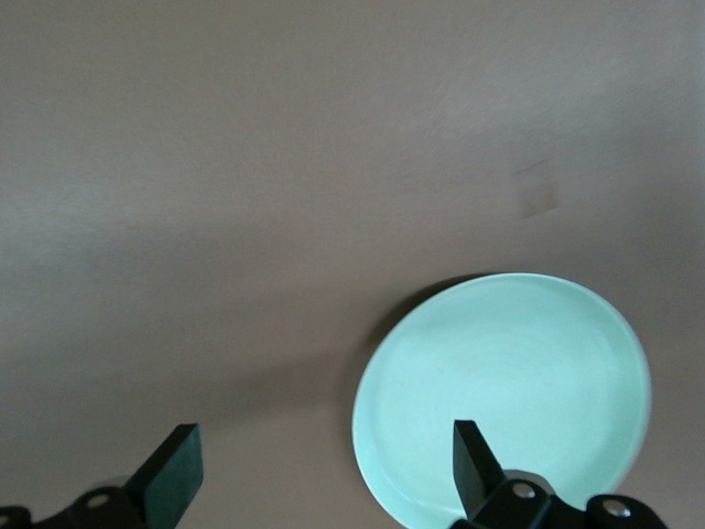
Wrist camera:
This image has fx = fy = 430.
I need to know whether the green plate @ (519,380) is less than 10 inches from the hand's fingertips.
Yes

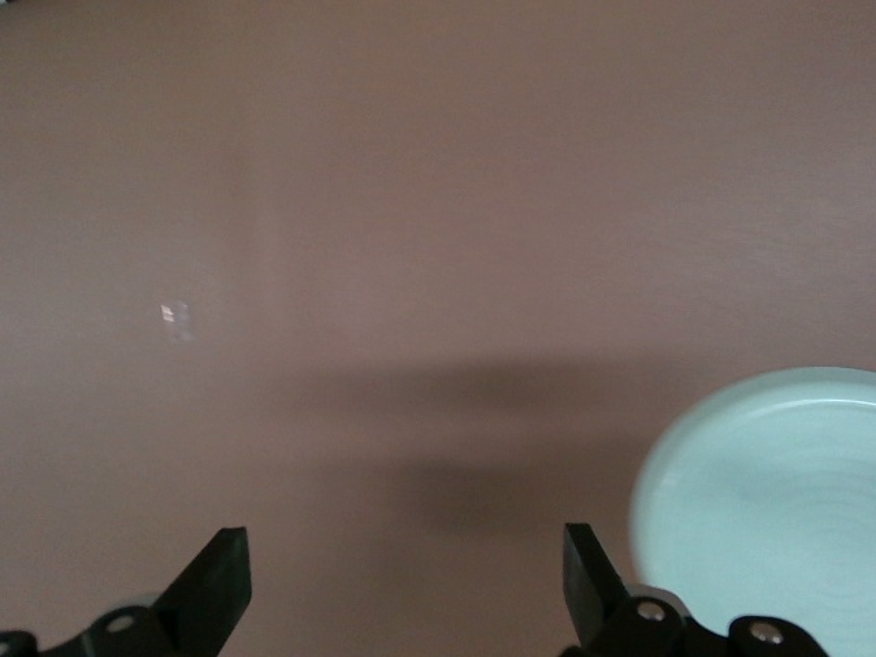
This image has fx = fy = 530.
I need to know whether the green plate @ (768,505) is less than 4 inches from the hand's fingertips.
No

